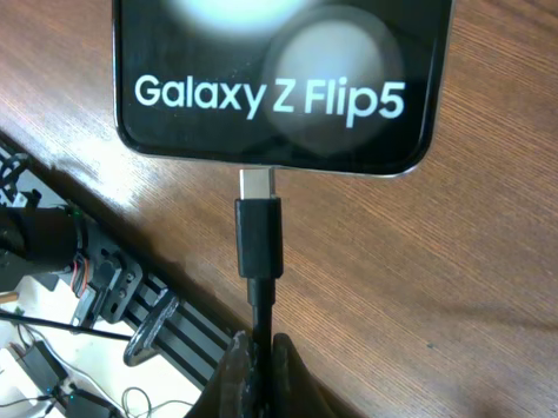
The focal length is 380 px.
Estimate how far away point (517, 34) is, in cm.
27.2
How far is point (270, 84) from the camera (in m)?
0.076
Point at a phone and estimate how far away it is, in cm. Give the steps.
Position in the image: (279, 83)
Opposite edges: (115, 87), (439, 87)
Span in the image = 439 - 115 = 324 px
Real span: about 6.7 cm
Depth = focal length * real span / span in the image = 380 * 6.7 / 324 = 7.9 cm
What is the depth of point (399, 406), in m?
0.299
